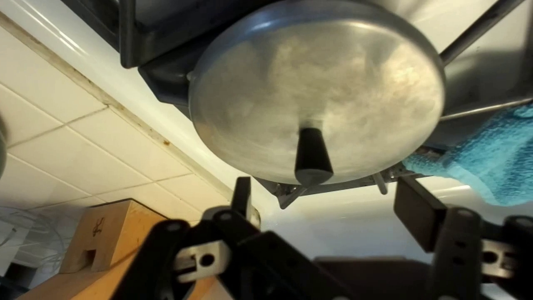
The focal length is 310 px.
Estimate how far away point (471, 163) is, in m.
0.213
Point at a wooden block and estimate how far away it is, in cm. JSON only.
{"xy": [104, 237], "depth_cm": 37.5}
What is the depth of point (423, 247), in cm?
13.5
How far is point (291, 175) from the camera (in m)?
0.244
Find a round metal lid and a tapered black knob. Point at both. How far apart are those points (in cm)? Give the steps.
Round metal lid: pixel (354, 83), depth ~ 16.0 cm
Tapered black knob: pixel (313, 154), depth ~ 17.6 cm
Offset in the image plane ~ 4.2 cm
Depth offset = 17.6 - 16.0 = 1.6 cm
Straight-line distance = sqrt(offset in the image plane**2 + depth offset**2) = sqrt(4.2**2 + 1.6**2) = 4.5 cm
